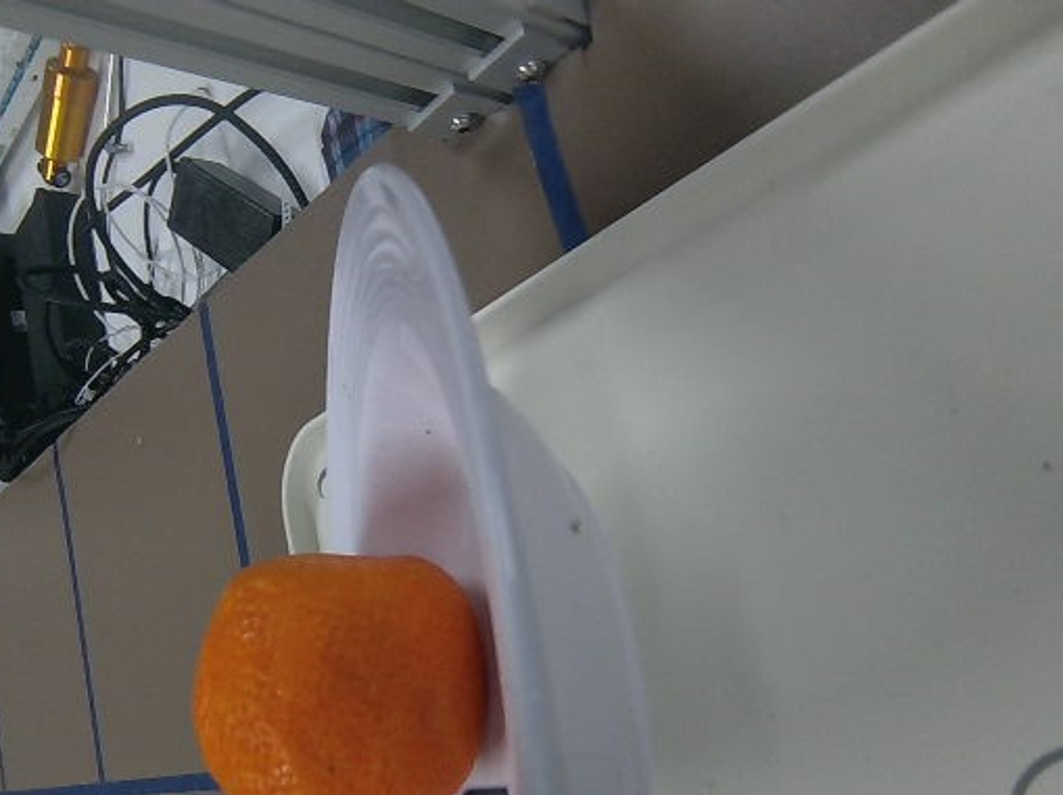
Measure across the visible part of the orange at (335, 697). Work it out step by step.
Real size ≈ 5.7 cm
Opposite edges: (195, 697), (485, 697)
Size in the image = 485 - 195 = 290 px
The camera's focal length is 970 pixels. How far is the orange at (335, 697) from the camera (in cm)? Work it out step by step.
Distance = focal length × real size / size in the image = 970 × 5.7 / 290 = 19.1 cm
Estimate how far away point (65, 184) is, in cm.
77.0
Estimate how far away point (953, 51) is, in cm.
20.6
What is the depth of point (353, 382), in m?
0.26
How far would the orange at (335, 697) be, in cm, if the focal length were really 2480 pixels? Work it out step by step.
Distance = focal length × real size / size in the image = 2480 × 5.7 / 290 = 48.7 cm
